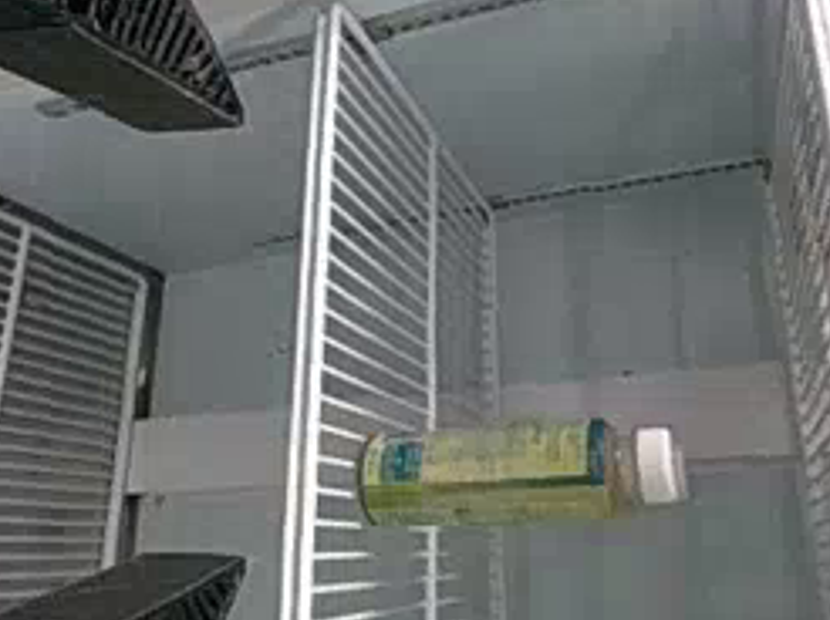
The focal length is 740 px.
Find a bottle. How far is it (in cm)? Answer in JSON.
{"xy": [517, 473], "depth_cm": 41.6}
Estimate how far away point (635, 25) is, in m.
0.509
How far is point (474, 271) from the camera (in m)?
0.751
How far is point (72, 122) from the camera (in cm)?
59.9
